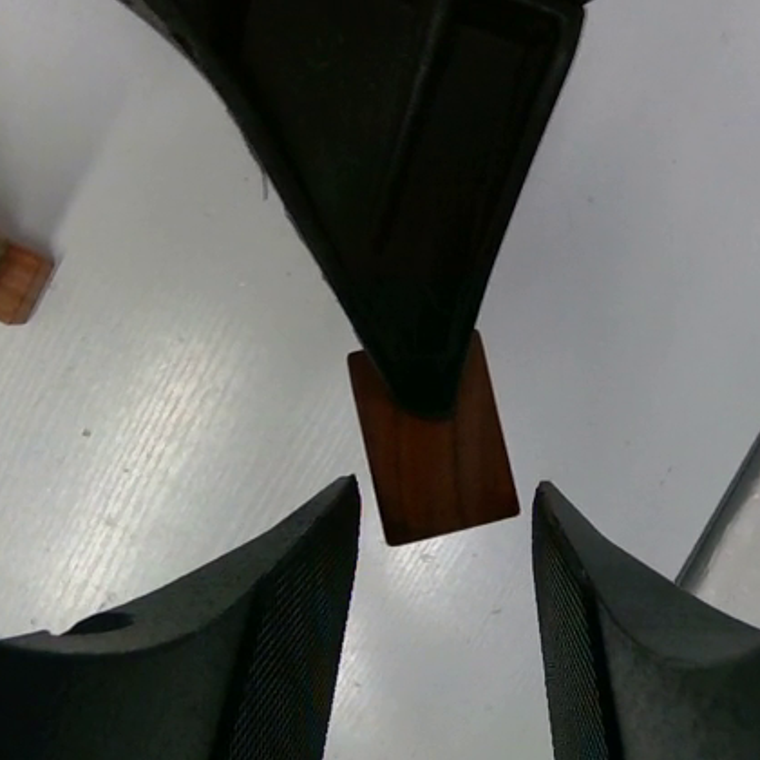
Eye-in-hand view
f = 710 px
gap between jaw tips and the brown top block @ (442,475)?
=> 0.2 inches
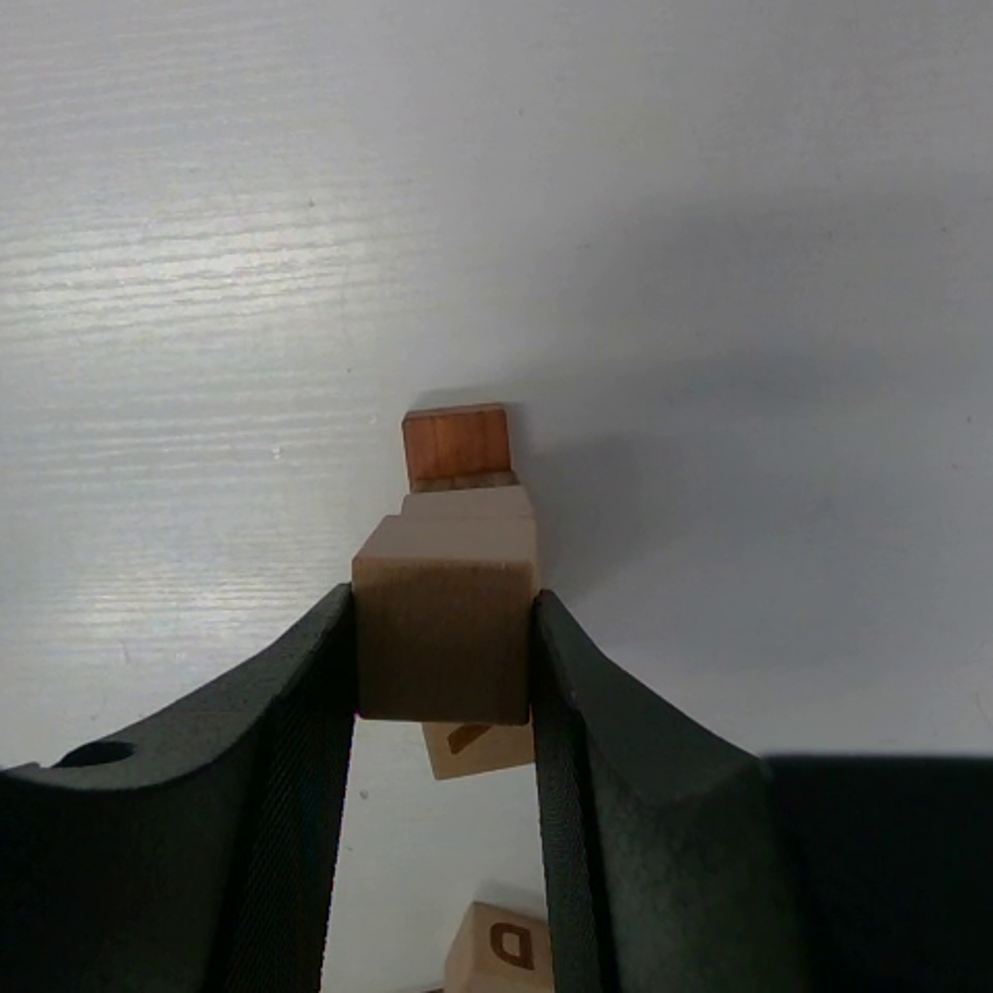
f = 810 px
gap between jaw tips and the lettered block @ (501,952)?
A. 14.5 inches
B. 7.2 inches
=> B
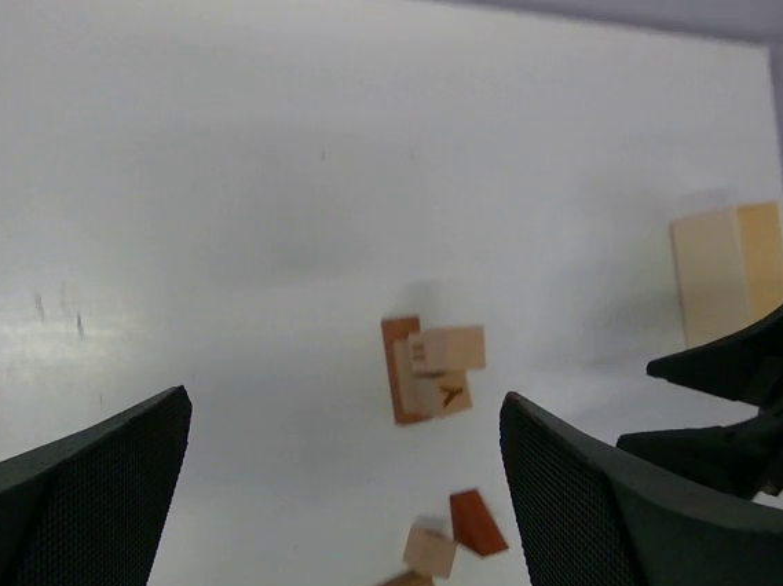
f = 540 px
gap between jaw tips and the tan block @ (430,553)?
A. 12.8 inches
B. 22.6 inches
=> A
